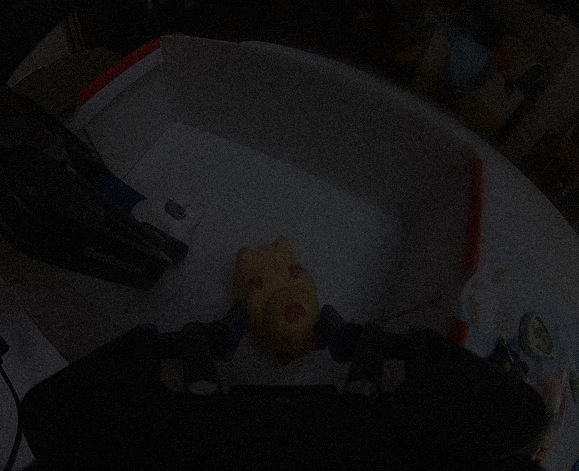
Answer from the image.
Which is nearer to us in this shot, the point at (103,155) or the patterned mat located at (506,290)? point at (103,155)
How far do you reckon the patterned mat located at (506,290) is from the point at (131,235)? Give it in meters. 0.352
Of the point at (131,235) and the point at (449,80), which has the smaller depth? point at (131,235)
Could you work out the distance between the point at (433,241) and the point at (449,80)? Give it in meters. 1.568
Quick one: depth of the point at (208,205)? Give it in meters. 0.224
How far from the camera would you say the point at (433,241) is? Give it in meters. 0.170
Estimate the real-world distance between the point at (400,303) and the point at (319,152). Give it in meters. 0.140
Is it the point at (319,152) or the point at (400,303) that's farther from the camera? point at (319,152)
